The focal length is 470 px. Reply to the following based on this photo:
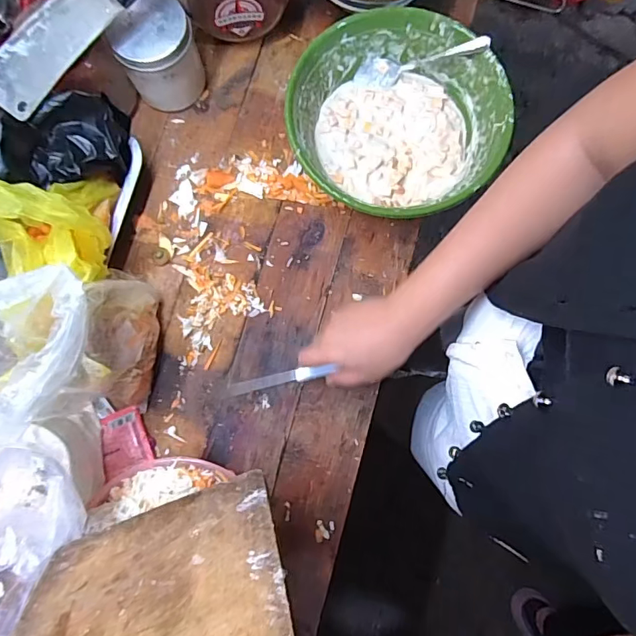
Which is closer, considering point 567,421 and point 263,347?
point 567,421

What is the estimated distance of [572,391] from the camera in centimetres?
24.0

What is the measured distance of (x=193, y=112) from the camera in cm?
58.2

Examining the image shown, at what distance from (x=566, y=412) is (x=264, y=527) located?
22.2 centimetres

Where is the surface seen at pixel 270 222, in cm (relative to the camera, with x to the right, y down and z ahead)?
(-5.8, -11.9, 57.3)

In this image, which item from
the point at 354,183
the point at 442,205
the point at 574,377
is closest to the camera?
the point at 574,377

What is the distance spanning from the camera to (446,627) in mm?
1195

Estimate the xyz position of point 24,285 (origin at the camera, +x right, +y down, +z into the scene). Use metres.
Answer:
(-0.217, -0.025, 0.347)

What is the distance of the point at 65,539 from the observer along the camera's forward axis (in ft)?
1.33

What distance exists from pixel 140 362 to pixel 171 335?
0.05 metres

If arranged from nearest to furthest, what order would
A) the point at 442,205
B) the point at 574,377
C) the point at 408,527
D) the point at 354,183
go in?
the point at 574,377
the point at 442,205
the point at 354,183
the point at 408,527

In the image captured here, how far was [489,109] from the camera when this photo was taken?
0.52 metres

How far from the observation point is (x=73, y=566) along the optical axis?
0.37m

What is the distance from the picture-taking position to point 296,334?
0.55 meters

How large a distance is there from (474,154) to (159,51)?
368mm

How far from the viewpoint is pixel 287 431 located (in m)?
0.54

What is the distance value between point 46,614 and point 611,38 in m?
1.98

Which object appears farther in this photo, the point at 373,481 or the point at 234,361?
the point at 373,481

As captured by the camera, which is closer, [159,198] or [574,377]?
[574,377]

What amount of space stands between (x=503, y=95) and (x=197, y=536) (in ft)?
1.72

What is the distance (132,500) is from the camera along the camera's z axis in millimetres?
490

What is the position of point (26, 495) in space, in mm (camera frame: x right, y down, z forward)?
(-293, 177, 486)

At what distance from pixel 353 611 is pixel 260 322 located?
95.5cm
